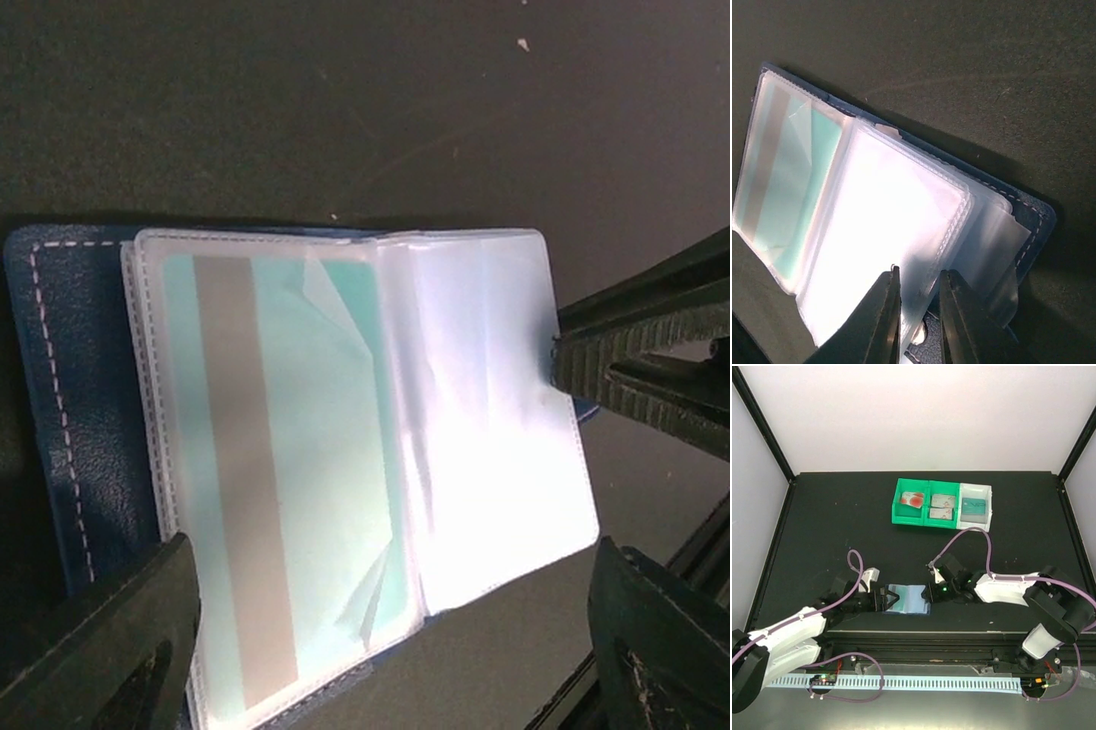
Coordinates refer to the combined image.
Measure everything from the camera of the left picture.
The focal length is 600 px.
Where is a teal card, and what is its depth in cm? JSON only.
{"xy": [344, 457], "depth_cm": 13.1}
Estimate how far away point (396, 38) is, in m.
0.168
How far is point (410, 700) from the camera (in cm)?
15.3
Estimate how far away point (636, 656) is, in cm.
7.9
